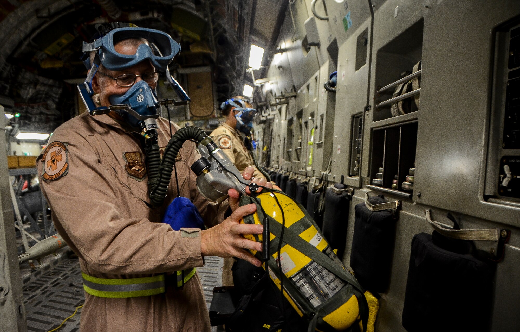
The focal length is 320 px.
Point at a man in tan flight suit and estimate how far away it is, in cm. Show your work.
Position in the image: (235, 156)
Opposite edges: (231, 284), (234, 97)
Span in the image = sqrt((234 - 231)^2 + (284 - 97)^2) = 187 px
True span ≈ 112.8 cm
Depth = focal length * true span / span in the image = 320 * 112.8 / 187 = 193.0 cm
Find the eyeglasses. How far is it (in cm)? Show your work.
Position in the image: (133, 78)
Opposite edges: (97, 71), (158, 77)
Span in the image = sqrt((158 - 97)^2 + (77 - 71)^2) = 61 px
True span ≈ 14.6 cm
Depth = focal length * true span / span in the image = 320 * 14.6 / 61 = 76.6 cm
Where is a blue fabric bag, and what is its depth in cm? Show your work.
Position in the image: (183, 215)
Opposite edges: (166, 209), (203, 222)
Span in the image = sqrt((203 - 166)^2 + (222 - 209)^2) = 39 px
True span ≈ 8.6 cm
Depth = focal length * true span / span in the image = 320 * 8.6 / 39 = 70.6 cm
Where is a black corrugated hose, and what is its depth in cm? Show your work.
Position in the image: (168, 160)
Opposite edges: (151, 203), (185, 127)
Span in the image = sqrt((185 - 151)^2 + (203 - 127)^2) = 83 px
True span ≈ 18.7 cm
Depth = focal length * true span / span in the image = 320 * 18.7 / 83 = 72.1 cm
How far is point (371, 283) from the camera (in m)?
0.996
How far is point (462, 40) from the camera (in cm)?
71.3
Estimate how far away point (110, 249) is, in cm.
52.9
